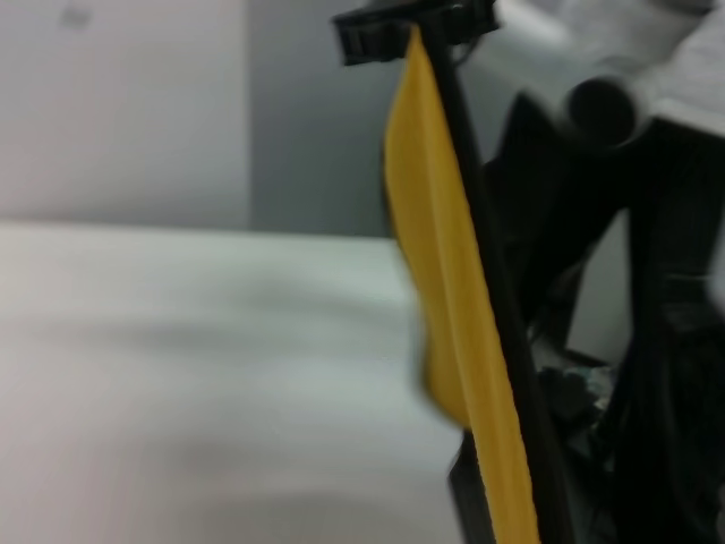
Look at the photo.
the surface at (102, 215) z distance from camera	83.2cm
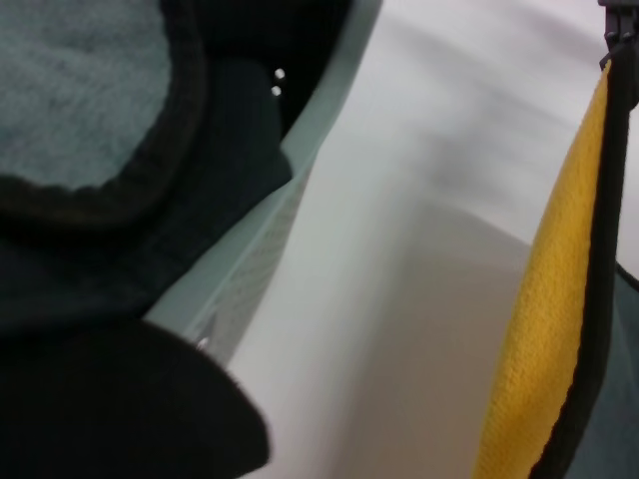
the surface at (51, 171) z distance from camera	12.0cm
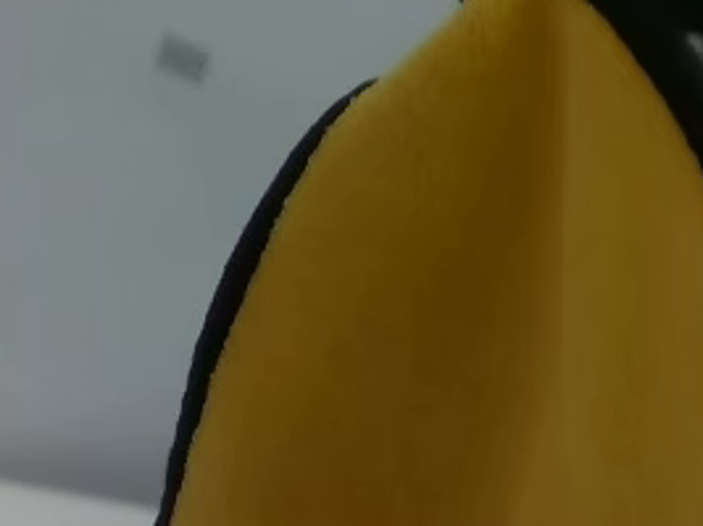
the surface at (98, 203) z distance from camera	82.2cm
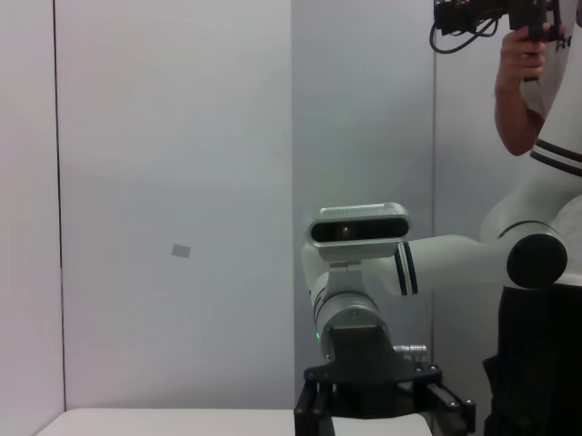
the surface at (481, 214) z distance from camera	138.1cm
